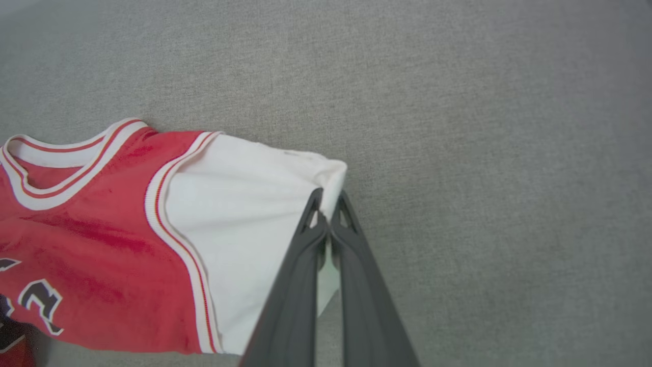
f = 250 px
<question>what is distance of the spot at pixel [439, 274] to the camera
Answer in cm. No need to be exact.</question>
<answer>15 cm.</answer>
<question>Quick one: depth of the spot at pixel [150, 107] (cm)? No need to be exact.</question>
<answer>21 cm.</answer>
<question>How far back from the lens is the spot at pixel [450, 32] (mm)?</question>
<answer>186 mm.</answer>
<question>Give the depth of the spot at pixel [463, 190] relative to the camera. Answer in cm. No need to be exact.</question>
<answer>16 cm.</answer>
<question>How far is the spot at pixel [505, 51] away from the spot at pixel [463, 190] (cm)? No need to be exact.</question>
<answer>11 cm.</answer>
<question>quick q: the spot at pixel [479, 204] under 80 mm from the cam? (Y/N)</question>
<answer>N.</answer>
